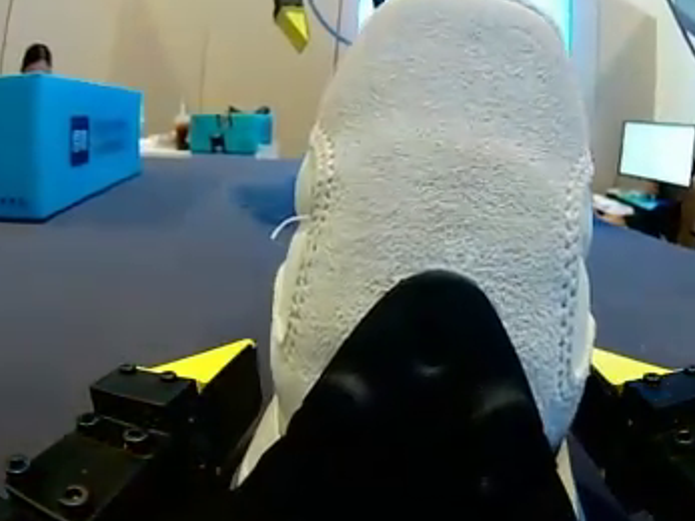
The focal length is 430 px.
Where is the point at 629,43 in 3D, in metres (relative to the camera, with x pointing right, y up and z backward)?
(1.908, 1.436, -2.128)

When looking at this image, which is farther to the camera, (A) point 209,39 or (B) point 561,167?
(A) point 209,39

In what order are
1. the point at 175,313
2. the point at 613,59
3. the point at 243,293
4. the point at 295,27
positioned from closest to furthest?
the point at 175,313 → the point at 243,293 → the point at 295,27 → the point at 613,59

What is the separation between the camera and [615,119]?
2.27m

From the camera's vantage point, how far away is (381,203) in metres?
0.06

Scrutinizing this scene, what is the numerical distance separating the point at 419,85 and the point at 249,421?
0.299ft

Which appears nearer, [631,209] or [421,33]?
[421,33]

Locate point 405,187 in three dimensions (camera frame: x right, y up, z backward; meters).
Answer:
(0.008, 0.010, -0.060)

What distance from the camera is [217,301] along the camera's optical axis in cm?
23.0

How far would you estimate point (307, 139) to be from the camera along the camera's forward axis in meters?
2.30

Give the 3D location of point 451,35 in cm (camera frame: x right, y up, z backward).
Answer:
(1.5, 3.5, -5.7)

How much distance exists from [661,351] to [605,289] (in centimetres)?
9.3

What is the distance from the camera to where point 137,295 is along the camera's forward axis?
0.741 ft

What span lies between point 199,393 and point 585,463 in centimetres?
11.0

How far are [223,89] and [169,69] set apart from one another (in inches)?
15.91

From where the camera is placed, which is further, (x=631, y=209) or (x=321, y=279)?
(x=631, y=209)

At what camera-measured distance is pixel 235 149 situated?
1.64 meters

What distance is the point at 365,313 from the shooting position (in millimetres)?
61

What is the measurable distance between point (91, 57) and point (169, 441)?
282.9 centimetres

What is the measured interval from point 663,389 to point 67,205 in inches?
19.96

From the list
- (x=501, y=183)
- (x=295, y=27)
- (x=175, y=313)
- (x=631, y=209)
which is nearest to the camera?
(x=501, y=183)

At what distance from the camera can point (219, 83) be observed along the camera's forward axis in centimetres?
224.3

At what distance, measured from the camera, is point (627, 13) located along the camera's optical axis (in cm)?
205.6
